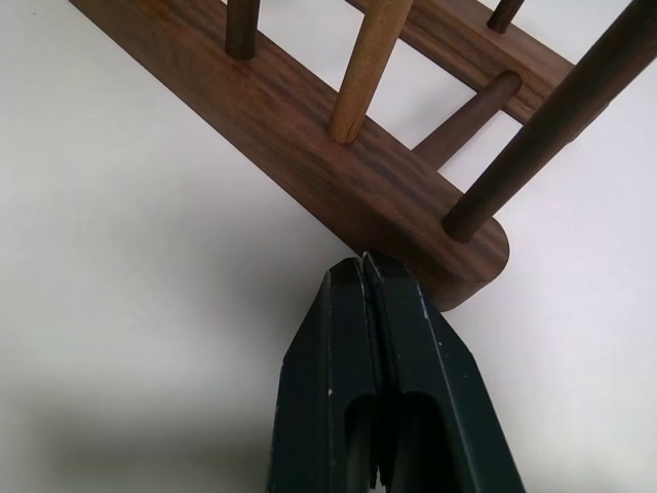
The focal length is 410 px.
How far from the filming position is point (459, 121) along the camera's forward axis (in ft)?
0.44

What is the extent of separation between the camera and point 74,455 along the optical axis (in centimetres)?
8.0

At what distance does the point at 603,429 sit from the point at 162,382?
112mm

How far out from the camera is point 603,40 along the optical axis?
0.06 metres

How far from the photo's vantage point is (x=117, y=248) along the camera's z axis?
0.339 ft

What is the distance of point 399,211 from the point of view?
9.6 cm

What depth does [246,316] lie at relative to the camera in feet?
0.33

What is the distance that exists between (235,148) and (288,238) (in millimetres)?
36

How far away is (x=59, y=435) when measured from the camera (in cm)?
8.1

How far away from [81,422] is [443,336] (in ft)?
0.25

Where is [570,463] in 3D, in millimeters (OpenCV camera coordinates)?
(61, 54, 99)

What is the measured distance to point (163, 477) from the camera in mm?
81

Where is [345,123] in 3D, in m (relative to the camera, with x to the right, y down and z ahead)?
(0.005, -0.029, 0.097)

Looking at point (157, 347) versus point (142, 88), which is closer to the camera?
point (157, 347)

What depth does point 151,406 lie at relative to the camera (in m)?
0.09

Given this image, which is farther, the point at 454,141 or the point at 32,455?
the point at 454,141

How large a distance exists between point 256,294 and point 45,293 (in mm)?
49

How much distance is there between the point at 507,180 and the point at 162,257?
0.08m

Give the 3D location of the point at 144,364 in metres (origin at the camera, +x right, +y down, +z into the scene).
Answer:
(-0.040, 0.027, 0.091)

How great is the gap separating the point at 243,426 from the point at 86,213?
6.9 centimetres

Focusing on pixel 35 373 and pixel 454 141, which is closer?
pixel 35 373
